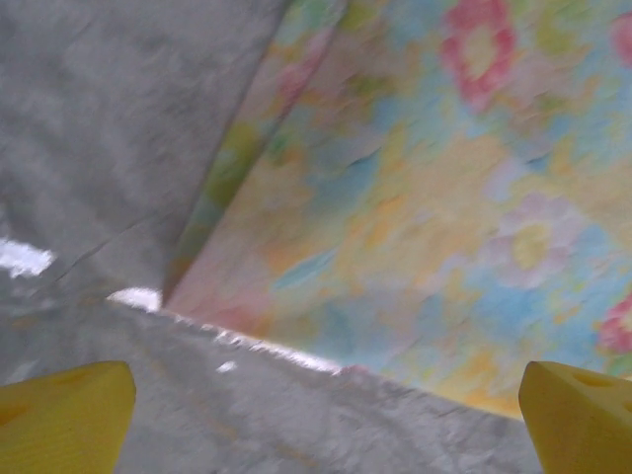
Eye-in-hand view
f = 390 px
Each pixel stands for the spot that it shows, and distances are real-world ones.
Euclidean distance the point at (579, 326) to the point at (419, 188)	15 cm
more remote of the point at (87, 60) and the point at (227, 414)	the point at (227, 414)
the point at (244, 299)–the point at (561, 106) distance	17 cm
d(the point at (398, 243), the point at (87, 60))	13 cm
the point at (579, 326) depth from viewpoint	23 cm
